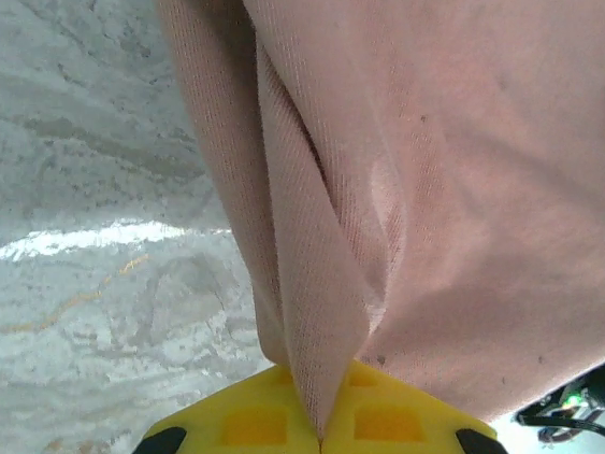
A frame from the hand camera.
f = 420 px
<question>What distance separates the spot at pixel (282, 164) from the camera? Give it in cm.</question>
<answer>8 cm.</answer>
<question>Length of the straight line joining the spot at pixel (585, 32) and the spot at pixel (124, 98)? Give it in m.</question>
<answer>0.20 m.</answer>
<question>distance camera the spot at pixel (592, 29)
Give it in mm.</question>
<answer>191 mm.</answer>
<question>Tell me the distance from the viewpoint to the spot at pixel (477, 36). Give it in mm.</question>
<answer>158 mm.</answer>
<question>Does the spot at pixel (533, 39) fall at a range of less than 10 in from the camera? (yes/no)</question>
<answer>Yes.</answer>
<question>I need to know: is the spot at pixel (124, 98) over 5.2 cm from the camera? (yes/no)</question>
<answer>Yes.</answer>
